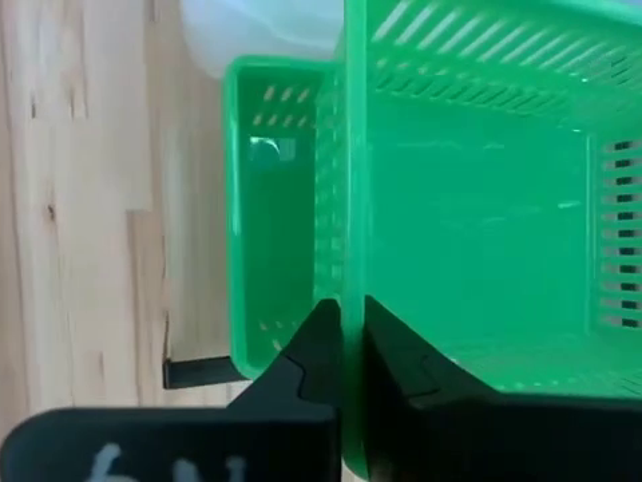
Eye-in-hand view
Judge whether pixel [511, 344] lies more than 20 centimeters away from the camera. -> yes
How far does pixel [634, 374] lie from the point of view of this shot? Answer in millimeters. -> 218 millimeters
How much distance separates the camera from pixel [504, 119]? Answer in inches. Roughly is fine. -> 10 inches
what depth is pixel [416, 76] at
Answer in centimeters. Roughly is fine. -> 20 centimeters
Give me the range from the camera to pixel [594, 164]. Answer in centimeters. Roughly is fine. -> 27 centimeters
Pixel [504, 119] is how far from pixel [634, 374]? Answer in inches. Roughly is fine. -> 6 inches
